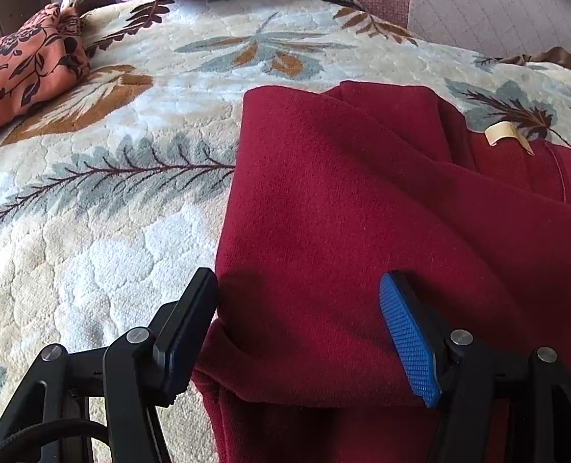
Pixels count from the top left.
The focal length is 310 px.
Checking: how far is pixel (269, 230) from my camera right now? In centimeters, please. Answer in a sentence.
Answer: The camera is 12.6 centimeters from pixel (269, 230).
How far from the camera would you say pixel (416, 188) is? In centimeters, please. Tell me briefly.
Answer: Depth: 13.7 centimeters.
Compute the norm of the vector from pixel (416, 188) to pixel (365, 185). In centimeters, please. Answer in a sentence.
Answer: I'd say 3.3 centimeters.
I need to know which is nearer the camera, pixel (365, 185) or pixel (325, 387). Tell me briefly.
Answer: Looks like pixel (325, 387).
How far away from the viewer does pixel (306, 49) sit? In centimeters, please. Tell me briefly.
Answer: About 27.6 centimeters.
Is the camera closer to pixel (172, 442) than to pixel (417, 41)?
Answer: yes
